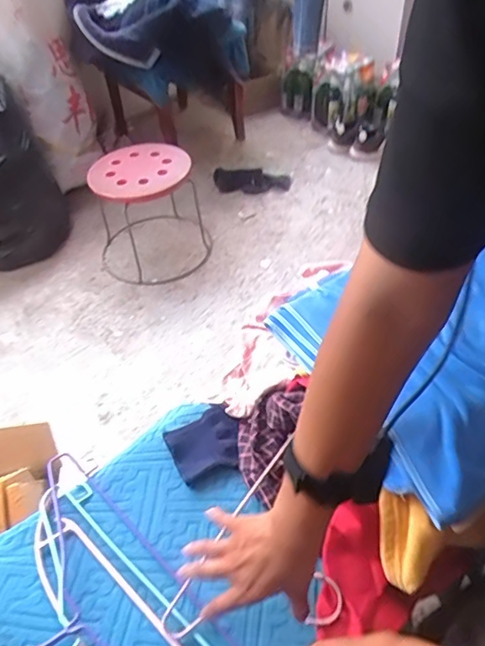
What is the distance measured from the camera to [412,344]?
35.7 cm

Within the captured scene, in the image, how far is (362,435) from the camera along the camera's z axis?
1.310 feet

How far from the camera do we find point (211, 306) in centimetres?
159.3

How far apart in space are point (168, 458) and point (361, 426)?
16.11 inches

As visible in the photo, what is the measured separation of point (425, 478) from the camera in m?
0.562

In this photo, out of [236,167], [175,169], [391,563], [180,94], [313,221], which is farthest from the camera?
[180,94]

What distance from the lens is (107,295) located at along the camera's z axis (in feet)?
5.394

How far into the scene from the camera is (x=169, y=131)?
6.804ft

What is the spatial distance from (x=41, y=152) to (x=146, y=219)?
16.11 inches

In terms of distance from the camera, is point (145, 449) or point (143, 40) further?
point (143, 40)

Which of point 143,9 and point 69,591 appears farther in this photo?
point 143,9

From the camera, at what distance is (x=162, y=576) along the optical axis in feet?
2.048

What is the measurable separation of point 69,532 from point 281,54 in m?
2.332

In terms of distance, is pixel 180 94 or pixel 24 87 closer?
pixel 24 87

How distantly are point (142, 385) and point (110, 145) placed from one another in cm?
122.5

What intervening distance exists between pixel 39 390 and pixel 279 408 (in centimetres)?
94.8

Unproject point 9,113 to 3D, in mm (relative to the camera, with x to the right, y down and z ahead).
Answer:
(-705, -634, 1596)

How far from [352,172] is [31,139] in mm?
1159

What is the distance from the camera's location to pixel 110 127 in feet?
7.036

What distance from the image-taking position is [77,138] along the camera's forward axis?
6.231 feet

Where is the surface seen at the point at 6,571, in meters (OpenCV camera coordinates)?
(-0.284, 0.300, 0.618)

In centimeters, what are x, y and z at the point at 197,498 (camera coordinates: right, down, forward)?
(-6.0, 23.6, 69.6)

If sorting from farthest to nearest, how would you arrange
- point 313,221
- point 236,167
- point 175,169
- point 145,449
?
1. point 236,167
2. point 313,221
3. point 175,169
4. point 145,449
